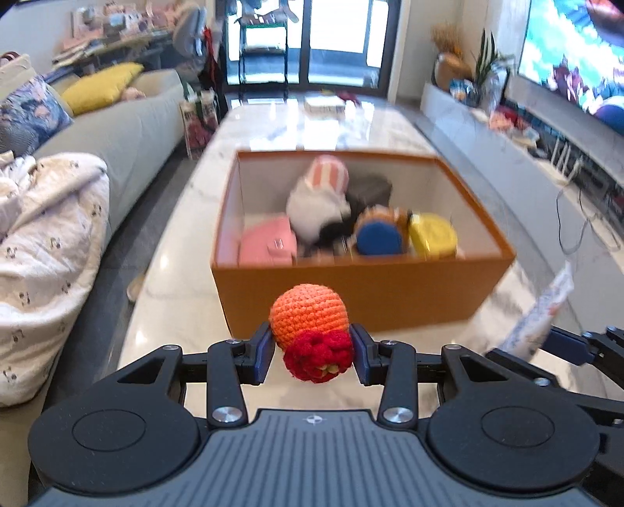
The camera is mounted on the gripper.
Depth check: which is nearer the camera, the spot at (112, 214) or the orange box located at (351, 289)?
the orange box located at (351, 289)
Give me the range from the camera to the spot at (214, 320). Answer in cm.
31.1 cm
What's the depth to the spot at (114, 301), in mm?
752 mm
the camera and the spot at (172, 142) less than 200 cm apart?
yes
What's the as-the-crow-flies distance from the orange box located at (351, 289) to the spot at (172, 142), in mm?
1278 mm
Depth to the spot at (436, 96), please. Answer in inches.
78.2 in
